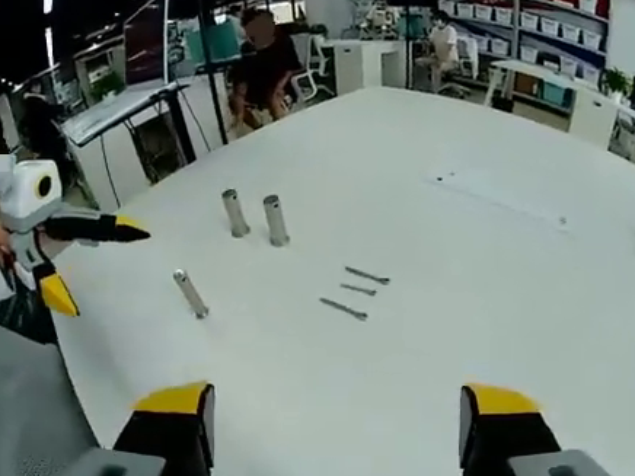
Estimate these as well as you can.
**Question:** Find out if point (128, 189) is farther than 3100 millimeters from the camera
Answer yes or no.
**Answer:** no

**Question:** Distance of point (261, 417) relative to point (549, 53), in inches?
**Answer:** 215.0 inches

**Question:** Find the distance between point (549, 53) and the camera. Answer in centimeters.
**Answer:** 304.8 centimeters

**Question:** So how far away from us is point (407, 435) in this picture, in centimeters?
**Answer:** 19.7 centimeters

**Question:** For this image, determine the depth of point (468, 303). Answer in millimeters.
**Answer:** 289 millimeters

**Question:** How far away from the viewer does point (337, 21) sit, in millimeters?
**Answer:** 4607 millimeters

